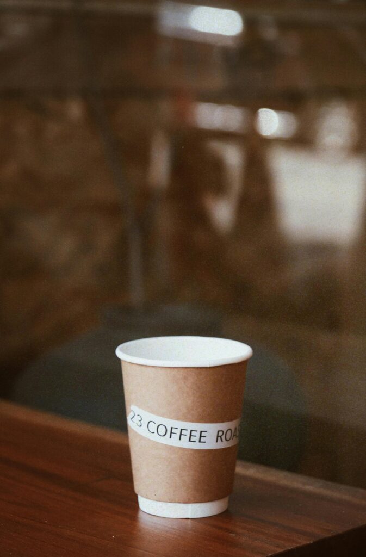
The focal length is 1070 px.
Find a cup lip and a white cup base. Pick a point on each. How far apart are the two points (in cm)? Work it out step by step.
Cup lip: at (191, 361), depth ≈ 71.3 cm
White cup base: at (183, 508), depth ≈ 69.0 cm
Gap in the image plane ≈ 9.4 cm
Depth gap = 71.3 − 69.0 = 2.3 cm
Total distance = √(gap in the image plane² + depth gap²) = √(9.4² + 2.3²) = 9.7 cm
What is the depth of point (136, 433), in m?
0.705
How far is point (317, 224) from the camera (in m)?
1.011
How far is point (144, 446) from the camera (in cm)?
70.1
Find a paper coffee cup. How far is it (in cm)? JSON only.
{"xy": [184, 421], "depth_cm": 68.4}
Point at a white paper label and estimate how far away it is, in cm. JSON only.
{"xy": [184, 431], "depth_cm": 68.5}
